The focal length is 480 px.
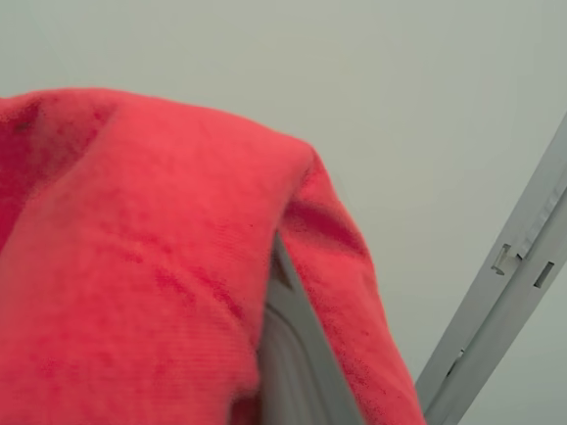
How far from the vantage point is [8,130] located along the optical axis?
0.104 m

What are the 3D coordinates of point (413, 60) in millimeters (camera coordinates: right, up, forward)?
(143, 170, 559)

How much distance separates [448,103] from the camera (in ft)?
1.874

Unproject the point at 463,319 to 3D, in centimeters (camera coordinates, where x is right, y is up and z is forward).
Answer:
(22.8, -13.7, 64.8)

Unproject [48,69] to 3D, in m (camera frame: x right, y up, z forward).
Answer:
(-0.303, 0.187, 0.587)

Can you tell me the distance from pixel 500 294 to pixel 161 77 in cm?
50.2

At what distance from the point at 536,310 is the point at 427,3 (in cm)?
39.2

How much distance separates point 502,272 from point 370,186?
0.195 meters

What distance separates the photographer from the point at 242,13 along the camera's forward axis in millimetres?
553

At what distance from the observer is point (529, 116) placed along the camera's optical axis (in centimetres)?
57.0

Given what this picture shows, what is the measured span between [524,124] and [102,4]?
51.0 centimetres

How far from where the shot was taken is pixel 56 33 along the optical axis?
1.877ft

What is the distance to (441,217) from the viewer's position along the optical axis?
2.008 feet

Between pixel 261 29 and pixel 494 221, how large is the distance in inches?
14.05

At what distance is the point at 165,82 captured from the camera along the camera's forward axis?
583 millimetres

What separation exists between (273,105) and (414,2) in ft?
0.610

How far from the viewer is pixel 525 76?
558mm

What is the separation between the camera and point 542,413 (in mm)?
676
